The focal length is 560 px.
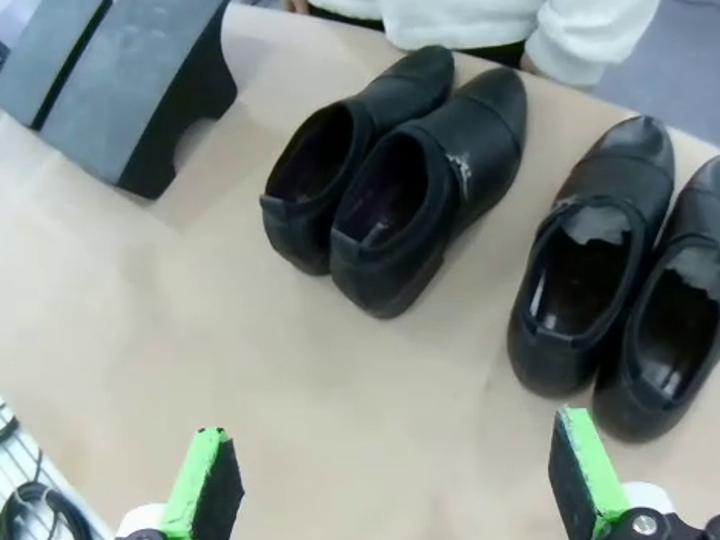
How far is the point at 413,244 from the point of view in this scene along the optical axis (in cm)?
40.1

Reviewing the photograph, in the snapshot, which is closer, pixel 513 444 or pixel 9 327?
pixel 513 444

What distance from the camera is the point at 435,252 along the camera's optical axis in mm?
428

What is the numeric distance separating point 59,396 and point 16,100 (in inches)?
18.04

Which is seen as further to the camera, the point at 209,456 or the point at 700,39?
the point at 700,39

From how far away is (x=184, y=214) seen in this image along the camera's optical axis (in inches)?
22.46

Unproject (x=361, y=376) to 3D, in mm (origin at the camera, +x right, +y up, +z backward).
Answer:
(1, -86, -443)

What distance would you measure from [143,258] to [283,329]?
0.634 ft

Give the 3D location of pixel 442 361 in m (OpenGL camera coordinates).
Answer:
(0.065, -0.072, -0.431)

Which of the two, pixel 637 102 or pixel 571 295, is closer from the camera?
pixel 571 295

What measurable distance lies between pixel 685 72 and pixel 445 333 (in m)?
1.585

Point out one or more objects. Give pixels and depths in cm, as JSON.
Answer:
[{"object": "shoes", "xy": [399, 177], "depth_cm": 46.3}]

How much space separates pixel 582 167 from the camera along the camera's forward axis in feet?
1.420

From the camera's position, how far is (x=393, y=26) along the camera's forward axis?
1.891ft

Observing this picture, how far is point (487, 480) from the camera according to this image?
382 millimetres

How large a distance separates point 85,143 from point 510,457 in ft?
1.811

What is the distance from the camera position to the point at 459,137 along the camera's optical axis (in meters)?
0.431

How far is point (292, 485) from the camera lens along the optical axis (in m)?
0.418
